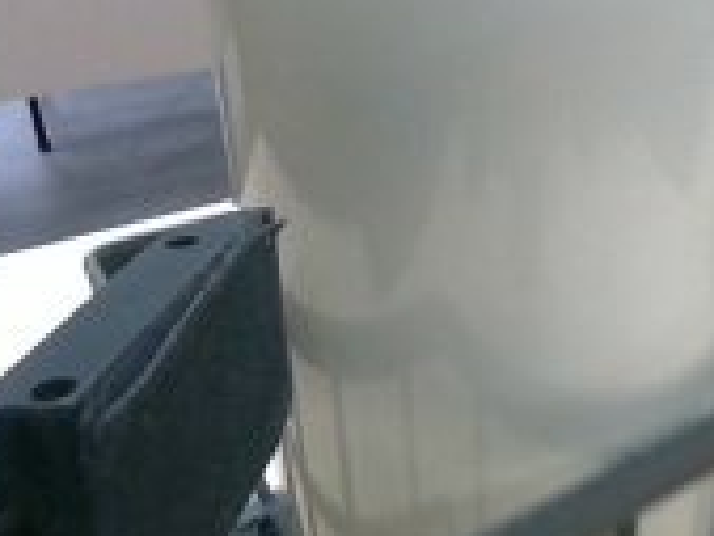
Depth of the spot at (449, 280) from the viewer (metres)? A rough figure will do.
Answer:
~0.11 metres.
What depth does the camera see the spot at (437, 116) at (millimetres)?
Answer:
~97 millimetres.
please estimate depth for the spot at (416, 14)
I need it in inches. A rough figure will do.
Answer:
~4 inches.
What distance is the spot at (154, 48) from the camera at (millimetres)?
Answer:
~1594 millimetres.
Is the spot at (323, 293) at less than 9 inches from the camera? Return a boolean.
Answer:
True
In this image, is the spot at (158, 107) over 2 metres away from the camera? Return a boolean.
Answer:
True
